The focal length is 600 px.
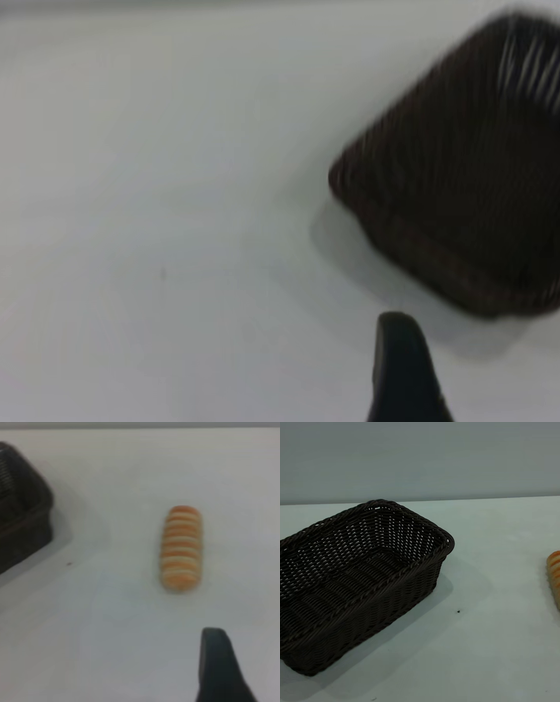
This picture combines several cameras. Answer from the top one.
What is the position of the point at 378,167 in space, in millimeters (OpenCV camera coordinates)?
(79, -35, 486)

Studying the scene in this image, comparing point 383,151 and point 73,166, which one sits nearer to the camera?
point 383,151

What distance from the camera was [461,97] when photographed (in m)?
0.55

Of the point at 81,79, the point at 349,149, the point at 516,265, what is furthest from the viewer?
the point at 81,79

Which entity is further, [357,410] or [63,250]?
[63,250]

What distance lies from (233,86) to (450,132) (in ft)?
0.76

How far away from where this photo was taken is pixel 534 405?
0.47 meters

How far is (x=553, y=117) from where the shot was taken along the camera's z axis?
57.7 cm

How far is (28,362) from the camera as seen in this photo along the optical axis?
0.49 metres

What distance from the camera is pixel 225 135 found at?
0.61 meters

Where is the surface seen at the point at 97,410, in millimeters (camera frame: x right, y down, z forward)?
(-140, 153, 469)

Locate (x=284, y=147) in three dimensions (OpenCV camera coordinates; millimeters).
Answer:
(4, -63, 601)

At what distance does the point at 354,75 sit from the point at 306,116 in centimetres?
7.6

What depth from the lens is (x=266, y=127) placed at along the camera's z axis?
61.5 centimetres

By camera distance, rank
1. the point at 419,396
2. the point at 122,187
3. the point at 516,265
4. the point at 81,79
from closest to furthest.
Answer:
the point at 419,396 < the point at 516,265 < the point at 122,187 < the point at 81,79

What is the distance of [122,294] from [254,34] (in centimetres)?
33.5

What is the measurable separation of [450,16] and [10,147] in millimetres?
495

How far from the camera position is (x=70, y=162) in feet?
1.94

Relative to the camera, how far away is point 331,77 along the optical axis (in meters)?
0.65

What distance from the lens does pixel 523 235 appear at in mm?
520

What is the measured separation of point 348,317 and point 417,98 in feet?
0.62

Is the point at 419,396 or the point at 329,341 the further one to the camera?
the point at 329,341

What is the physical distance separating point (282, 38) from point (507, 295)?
399 millimetres
